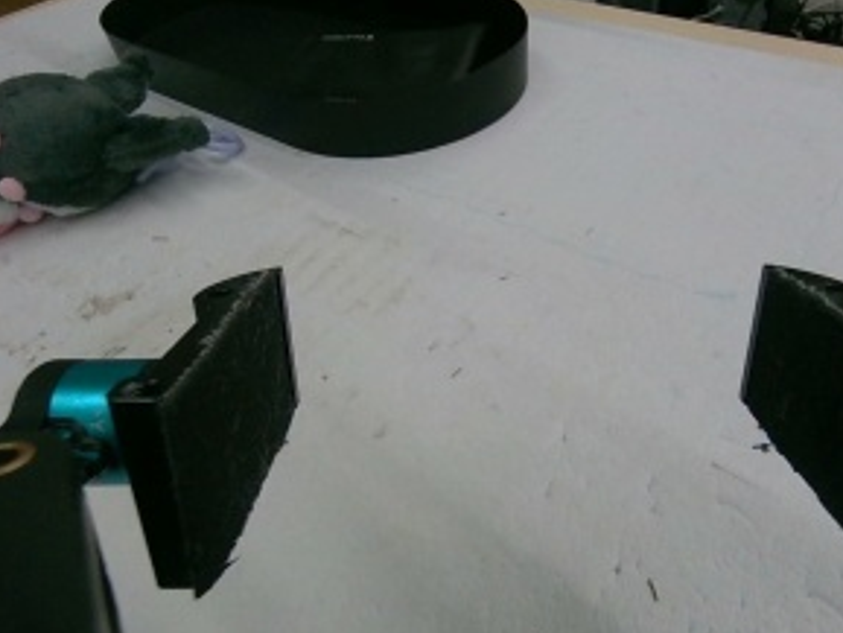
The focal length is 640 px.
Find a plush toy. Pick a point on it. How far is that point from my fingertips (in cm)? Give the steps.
Where the fingertips would meet: at (518, 377), depth ~ 11.2 cm
Plush toy: at (42, 147), depth ~ 26.5 cm
Forward = object depth - fingertip depth = 26.5 - 11.2 = 15.3 cm
Right of the fingertips ~ -18.8 cm
Down from the fingertips ~ -8.8 cm
Distance = sqrt(forward**2 + right**2 + down**2) = sqrt(15.3**2 + (-18.8)**2 + (-8.8)**2) = 25.8 cm
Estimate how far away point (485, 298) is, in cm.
23.3
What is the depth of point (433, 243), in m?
0.258
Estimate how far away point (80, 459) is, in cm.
6.9
